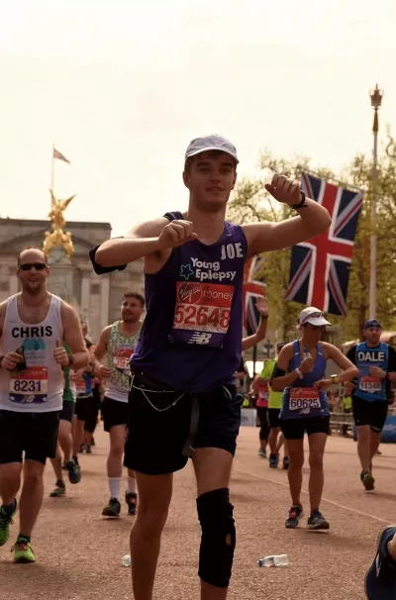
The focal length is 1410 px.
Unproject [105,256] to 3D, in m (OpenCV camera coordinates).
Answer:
(-0.38, -0.18, 5.84)

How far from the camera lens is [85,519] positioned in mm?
12289

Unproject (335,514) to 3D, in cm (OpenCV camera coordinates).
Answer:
(127, 198, 1305)

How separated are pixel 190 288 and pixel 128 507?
7.21m

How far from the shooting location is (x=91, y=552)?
31.6ft

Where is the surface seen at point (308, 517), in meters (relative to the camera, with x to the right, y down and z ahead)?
(0.95, 1.87, 12.16)

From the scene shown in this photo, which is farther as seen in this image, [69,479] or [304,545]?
[69,479]

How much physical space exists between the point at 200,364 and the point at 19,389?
356 cm

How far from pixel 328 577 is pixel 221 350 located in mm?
2688

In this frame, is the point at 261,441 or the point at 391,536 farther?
the point at 261,441

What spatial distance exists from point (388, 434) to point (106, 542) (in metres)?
23.5

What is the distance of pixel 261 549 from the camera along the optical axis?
9.98 m

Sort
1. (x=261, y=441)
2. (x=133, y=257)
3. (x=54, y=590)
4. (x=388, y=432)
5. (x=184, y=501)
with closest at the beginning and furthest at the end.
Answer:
(x=133, y=257) → (x=54, y=590) → (x=184, y=501) → (x=261, y=441) → (x=388, y=432)

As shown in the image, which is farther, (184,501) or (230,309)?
(184,501)

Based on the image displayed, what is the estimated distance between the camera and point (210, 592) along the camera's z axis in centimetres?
577

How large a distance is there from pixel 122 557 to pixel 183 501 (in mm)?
5087

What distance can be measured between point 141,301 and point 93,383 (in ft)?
37.9

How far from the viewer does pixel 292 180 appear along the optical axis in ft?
19.8

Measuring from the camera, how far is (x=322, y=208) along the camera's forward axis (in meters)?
6.34

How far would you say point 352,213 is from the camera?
3353cm

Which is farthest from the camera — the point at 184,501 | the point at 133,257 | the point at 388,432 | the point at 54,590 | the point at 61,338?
the point at 388,432

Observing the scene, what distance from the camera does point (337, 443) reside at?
3397 centimetres

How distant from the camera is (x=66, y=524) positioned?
11812 millimetres
